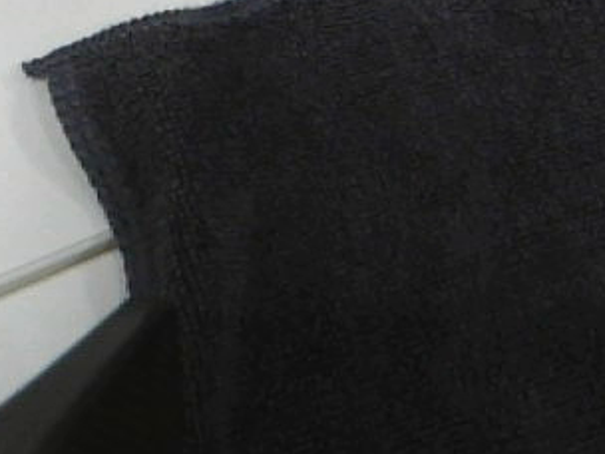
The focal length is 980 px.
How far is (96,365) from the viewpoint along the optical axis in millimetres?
102

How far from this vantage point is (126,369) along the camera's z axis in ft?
0.340

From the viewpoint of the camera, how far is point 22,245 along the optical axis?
0.183 m

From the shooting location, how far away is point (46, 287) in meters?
0.184
